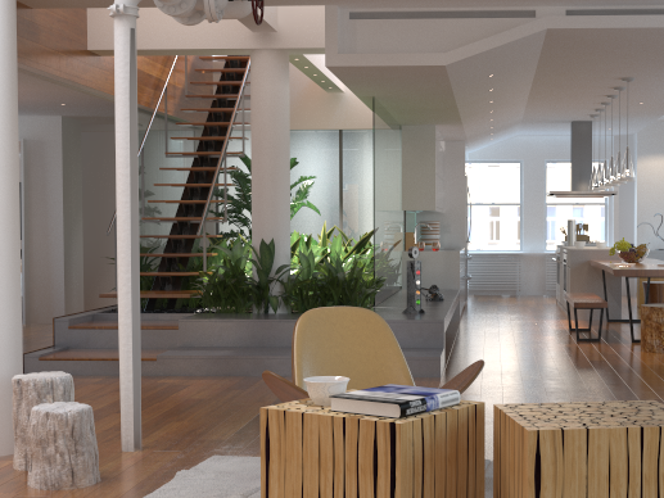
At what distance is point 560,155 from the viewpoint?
58.7ft

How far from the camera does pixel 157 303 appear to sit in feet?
33.7

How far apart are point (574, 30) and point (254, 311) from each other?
3.55 meters

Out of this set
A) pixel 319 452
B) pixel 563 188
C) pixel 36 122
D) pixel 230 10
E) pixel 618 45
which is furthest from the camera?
pixel 563 188

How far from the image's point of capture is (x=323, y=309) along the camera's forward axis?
5122 millimetres

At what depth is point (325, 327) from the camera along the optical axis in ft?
16.7

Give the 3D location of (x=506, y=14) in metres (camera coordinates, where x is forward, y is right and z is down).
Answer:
(8.36, 1.29, -1.73)

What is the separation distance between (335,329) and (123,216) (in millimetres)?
1254

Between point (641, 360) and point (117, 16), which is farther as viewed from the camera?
point (641, 360)

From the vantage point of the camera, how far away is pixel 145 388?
310 inches

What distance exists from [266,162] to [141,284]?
196cm

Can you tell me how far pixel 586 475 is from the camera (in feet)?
10.5

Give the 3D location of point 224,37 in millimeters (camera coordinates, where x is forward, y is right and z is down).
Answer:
(9630, -885, -1751)

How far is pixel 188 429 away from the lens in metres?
6.25

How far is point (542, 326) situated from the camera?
40.4 feet

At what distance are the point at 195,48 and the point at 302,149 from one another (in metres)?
4.42

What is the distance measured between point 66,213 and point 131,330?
800 cm

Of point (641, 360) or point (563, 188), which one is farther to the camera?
point (563, 188)

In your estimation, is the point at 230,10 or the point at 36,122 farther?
the point at 36,122

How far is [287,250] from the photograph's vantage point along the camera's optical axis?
31.8 ft

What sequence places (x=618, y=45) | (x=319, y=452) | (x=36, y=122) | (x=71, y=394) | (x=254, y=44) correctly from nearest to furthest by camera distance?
(x=319, y=452) < (x=71, y=394) < (x=618, y=45) < (x=254, y=44) < (x=36, y=122)

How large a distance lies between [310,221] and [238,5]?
7.93 meters

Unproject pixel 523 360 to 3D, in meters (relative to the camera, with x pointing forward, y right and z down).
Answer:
(9.24, 1.57, 0.91)
